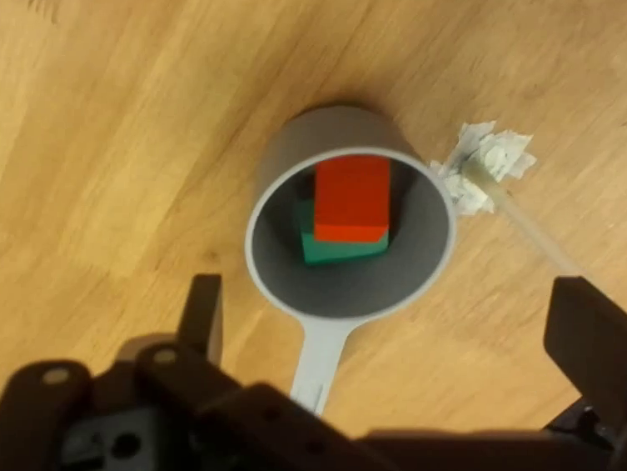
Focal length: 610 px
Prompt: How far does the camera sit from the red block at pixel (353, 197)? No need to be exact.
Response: 24 centimeters.

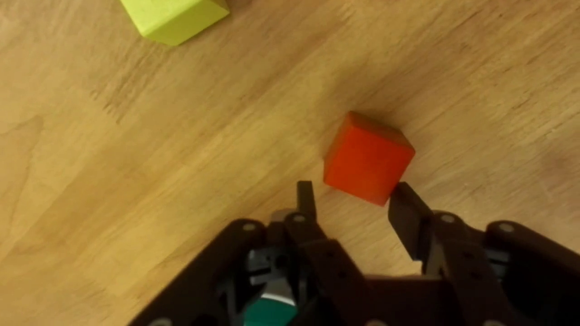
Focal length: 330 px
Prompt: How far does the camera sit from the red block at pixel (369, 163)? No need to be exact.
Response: 15 centimeters.

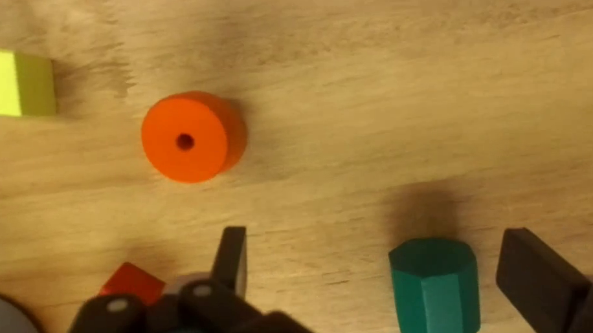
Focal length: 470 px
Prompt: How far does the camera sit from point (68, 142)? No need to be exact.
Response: 24 centimeters.

